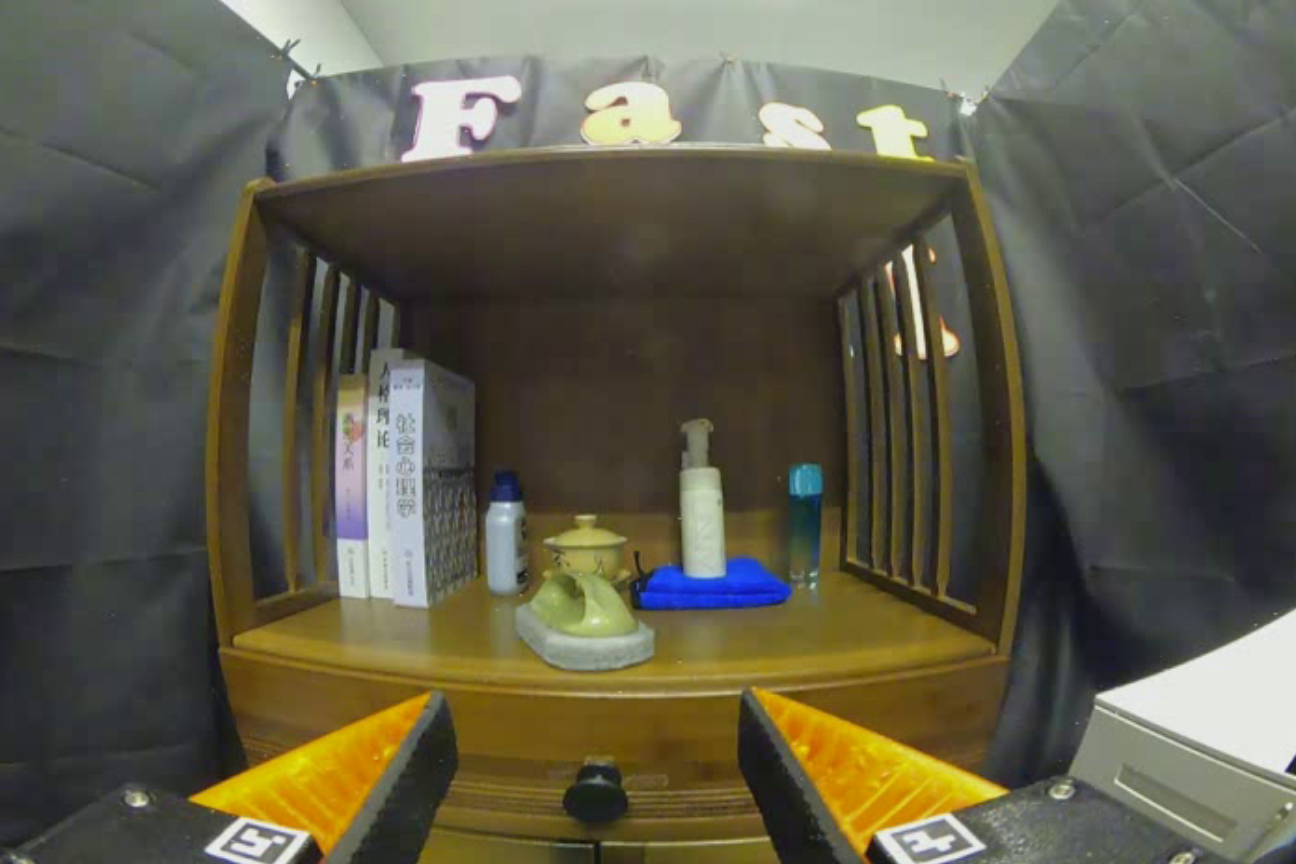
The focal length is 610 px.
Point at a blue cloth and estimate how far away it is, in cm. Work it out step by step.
Position in the image: (749, 587)
Edge pixels: (642, 589), (781, 579)
Size in the image = √((781 − 642)² + (589 − 579)²) = 139 px
Physical size ≈ 12.6 cm
Depth = focal length × physical size / size in the image = 610 × 12.6 / 139 = 55.3 cm
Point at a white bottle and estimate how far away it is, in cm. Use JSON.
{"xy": [699, 479], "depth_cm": 60.8}
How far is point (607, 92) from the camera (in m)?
1.246
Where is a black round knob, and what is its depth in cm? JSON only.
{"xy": [591, 801], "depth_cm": 29.4}
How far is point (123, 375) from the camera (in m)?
0.778
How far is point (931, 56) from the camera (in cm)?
157.0
